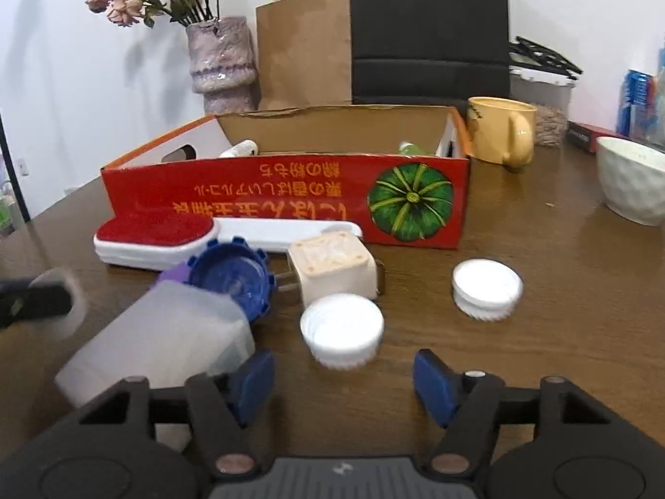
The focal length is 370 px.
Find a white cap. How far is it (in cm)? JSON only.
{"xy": [342, 328], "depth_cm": 17.4}
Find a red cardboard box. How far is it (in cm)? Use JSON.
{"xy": [331, 163], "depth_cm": 24.3}
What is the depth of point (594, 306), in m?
0.200
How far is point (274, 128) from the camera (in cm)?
47.1
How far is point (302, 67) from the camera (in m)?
0.598
